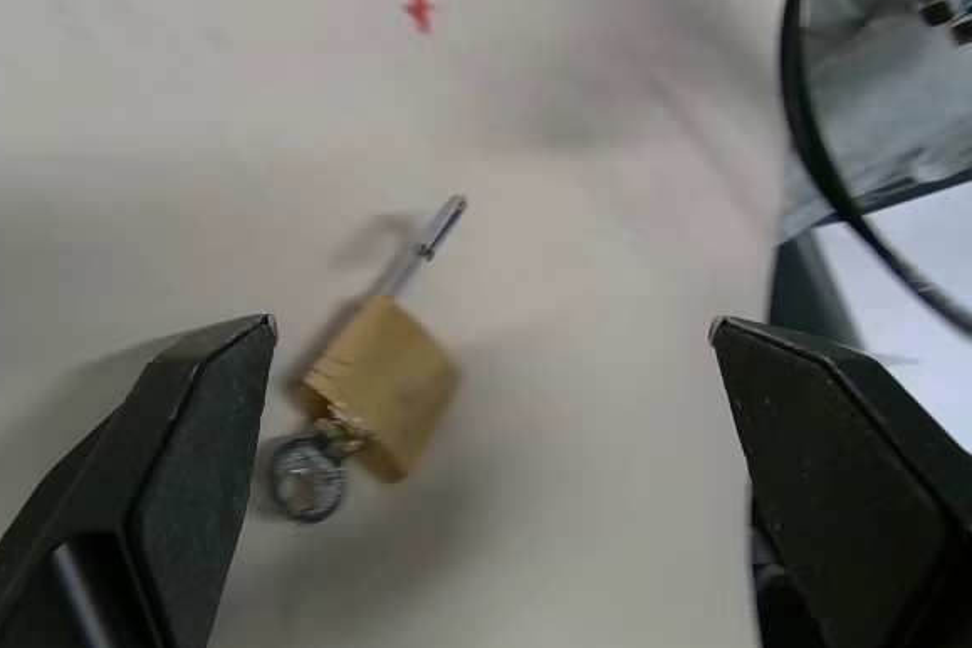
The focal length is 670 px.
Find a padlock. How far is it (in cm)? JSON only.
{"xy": [376, 388], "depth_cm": 10.5}
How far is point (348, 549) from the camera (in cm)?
10.2
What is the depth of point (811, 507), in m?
0.08
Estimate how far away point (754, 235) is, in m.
0.25
